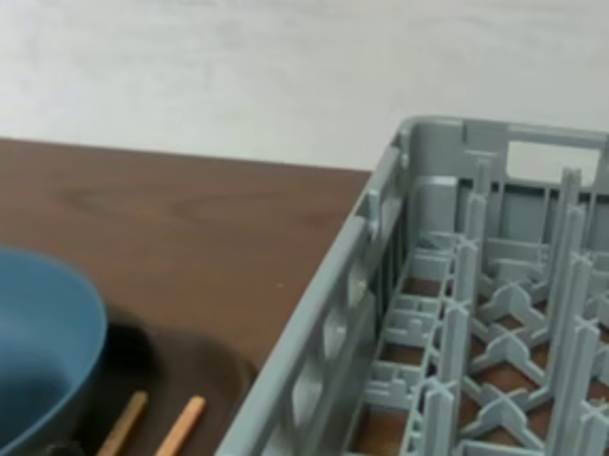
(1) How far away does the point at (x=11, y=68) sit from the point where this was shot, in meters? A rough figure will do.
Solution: 0.67 meters.
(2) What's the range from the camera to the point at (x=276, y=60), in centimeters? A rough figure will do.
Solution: 59 centimeters.
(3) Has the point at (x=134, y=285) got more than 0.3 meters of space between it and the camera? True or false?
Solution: True.
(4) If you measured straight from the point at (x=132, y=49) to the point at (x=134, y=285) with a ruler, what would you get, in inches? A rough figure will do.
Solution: 10 inches.
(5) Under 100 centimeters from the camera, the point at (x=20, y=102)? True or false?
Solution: True.
